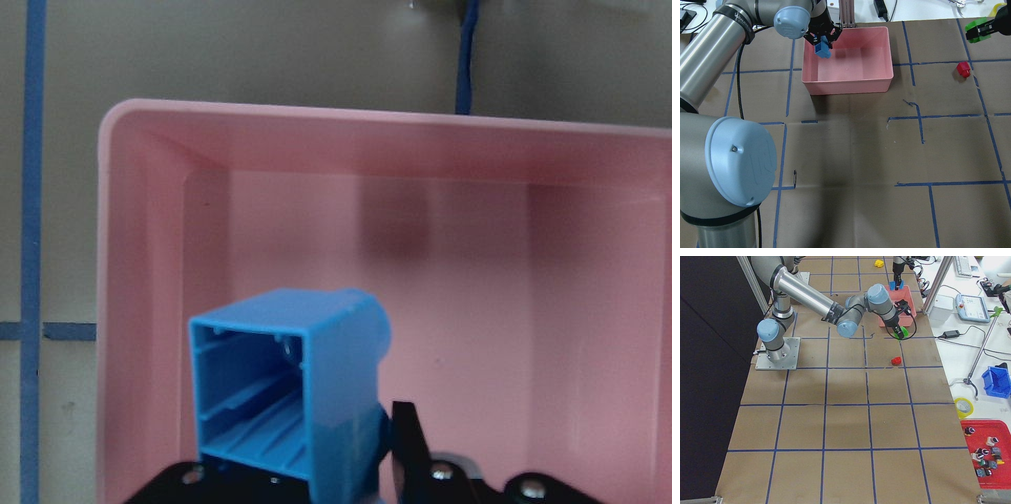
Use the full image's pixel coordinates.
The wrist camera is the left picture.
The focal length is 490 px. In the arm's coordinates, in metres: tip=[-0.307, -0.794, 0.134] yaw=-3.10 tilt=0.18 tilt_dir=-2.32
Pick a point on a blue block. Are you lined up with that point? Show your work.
Blue block: pixel (288, 394)
Going straight down, the gripper lands at: (376, 428)
Gap right in the image ≈ -0.029 m
Gap up in the image ≈ 0.007 m
Image right, in the arm's axes = (cos(yaw), sin(yaw)) = (cos(-3.10), sin(-3.10)) = (-0.999, -0.042)
Image up, in the arm's axes = (-sin(yaw), cos(yaw)) = (0.042, -0.999)
Move = gap right × image right + gap up × image up = -0.029 × (-0.999, -0.042) + 0.007 × (0.042, -0.999) = (0.029, -0.006) m
Goal = tip + move = (-0.307, -0.794) + (0.029, -0.006) = (-0.278, -0.800) m
Length of the move = √(0.029² + (-0.006)²) = 0.030 m
Lined up (within 0.02 m)? 0.030 ≥ 0.02, so no
